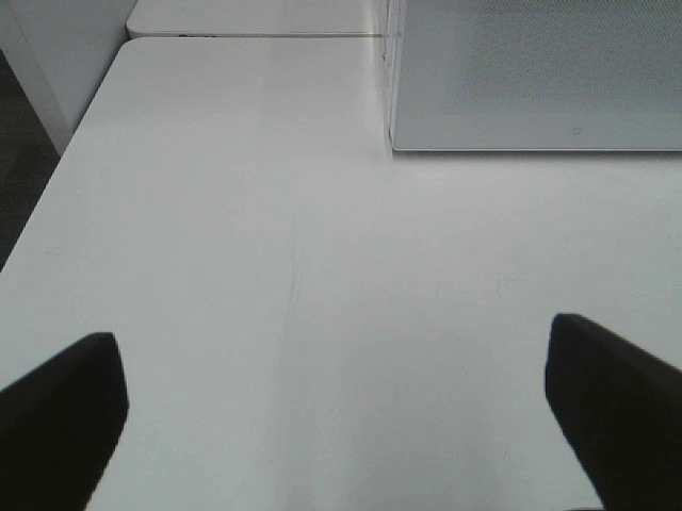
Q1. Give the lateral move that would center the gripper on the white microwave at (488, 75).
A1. 13.6 centimetres to the right

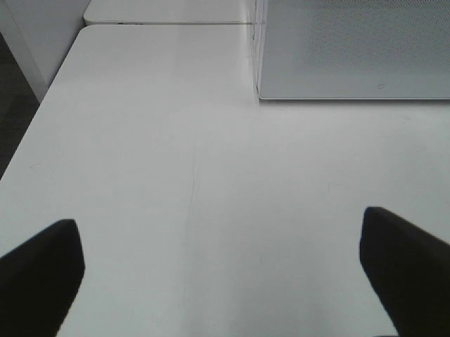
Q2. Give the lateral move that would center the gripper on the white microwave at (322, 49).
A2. 13.6 centimetres to the right

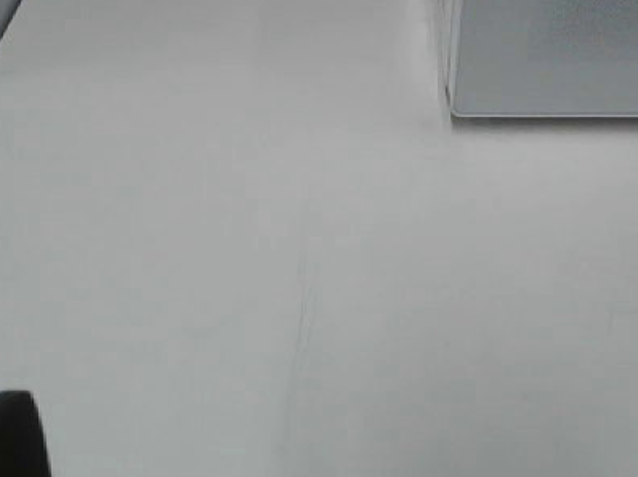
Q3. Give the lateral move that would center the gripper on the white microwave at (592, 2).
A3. 13.8 centimetres to the right

